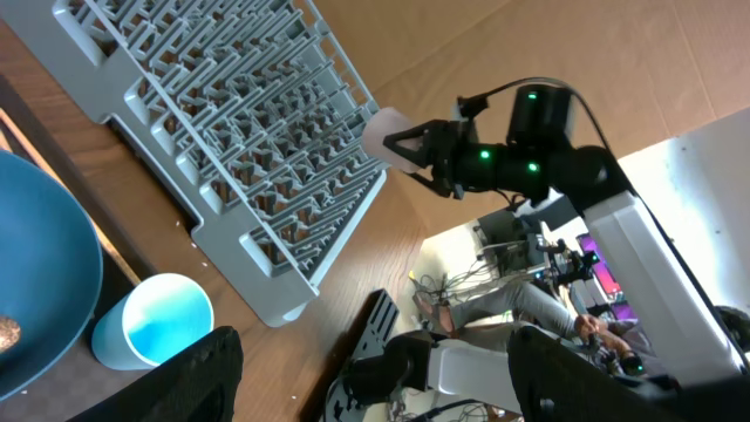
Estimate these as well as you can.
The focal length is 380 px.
To avoid the dark-blue bowl at column 50, row 252, the gripper should sidestep right.
To be horizontally centred in the photo, the light-blue cup at column 159, row 320 would need to move right.
The light-blue cup at column 159, row 320 is the target; the vertical direction the dark-blue bowl at column 50, row 252 needs to travel in the image is down.
